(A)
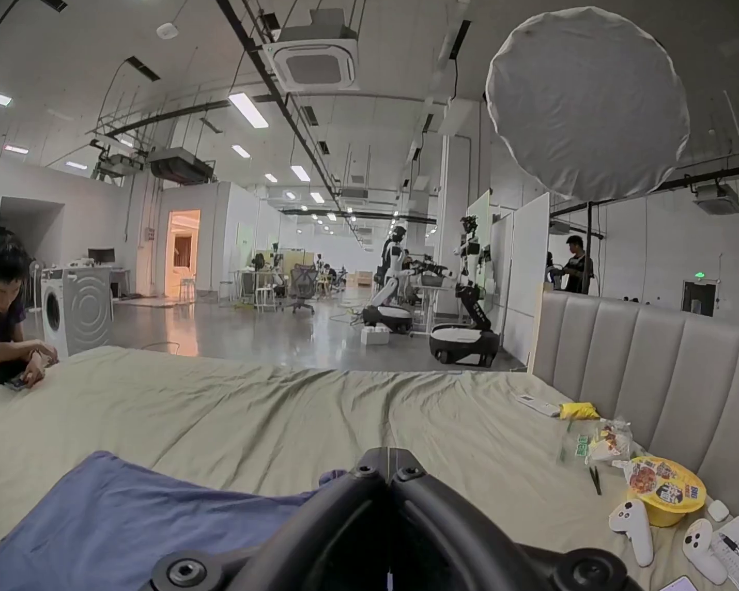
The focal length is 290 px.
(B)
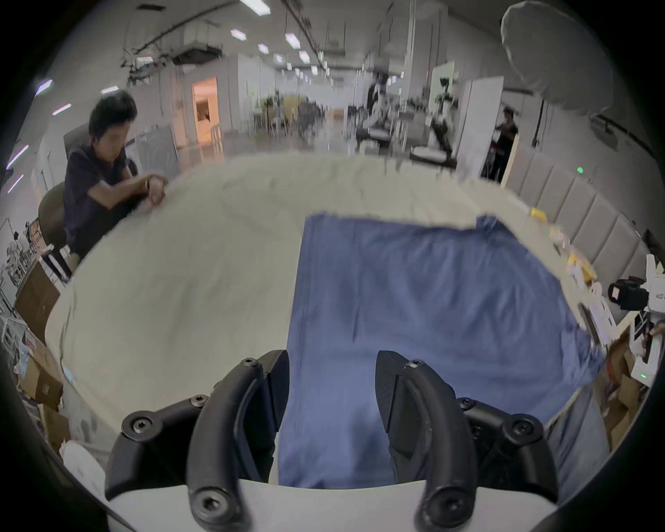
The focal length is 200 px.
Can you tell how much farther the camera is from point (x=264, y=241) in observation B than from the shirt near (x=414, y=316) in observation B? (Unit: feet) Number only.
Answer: 0.3
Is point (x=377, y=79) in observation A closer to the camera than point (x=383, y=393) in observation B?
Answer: no
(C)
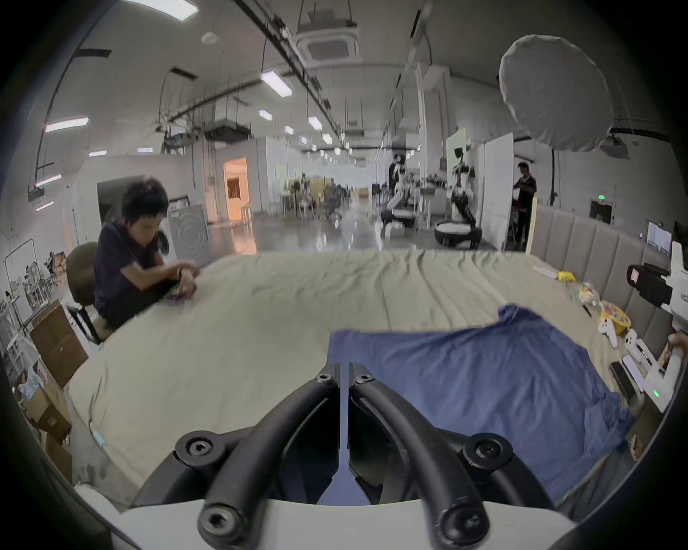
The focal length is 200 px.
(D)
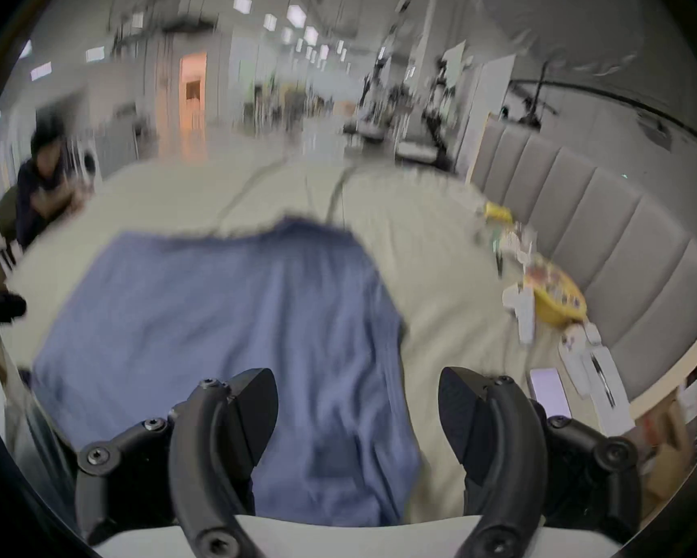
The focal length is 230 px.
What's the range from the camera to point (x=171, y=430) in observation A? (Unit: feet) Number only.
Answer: 1.7
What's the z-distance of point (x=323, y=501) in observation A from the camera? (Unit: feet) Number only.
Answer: 0.2
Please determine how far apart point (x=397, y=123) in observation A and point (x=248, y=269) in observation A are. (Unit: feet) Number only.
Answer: 16.2
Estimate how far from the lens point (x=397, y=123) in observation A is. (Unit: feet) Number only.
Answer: 20.4
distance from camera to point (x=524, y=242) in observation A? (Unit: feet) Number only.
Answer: 9.6
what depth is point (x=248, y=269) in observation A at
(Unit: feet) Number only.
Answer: 21.9
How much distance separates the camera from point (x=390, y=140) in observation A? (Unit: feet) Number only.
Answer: 21.9
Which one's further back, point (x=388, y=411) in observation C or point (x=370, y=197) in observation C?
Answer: point (x=370, y=197) in observation C
